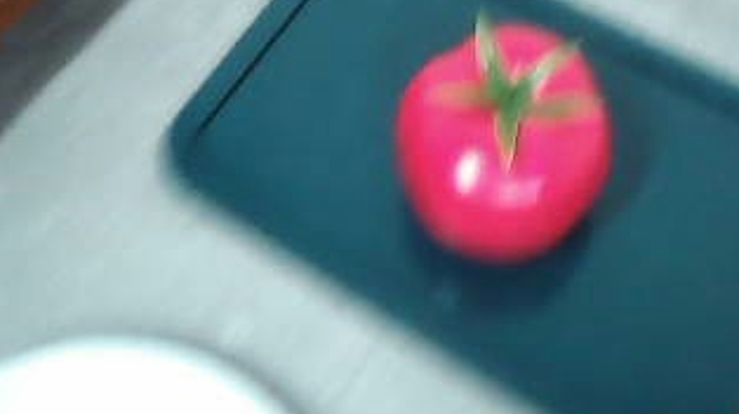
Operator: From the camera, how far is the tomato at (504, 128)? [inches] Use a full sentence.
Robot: In camera coordinates, the tomato at (504, 128) has a depth of 14.1 inches.
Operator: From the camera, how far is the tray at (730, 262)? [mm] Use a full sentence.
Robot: From where the picture was taken, the tray at (730, 262) is about 403 millimetres away.
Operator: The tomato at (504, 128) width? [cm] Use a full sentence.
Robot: The tomato at (504, 128) is roughly 8.0 centimetres across.
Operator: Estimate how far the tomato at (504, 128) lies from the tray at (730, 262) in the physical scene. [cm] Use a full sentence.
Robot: The segment joining the tray at (730, 262) and the tomato at (504, 128) has a length of 11.4 centimetres.
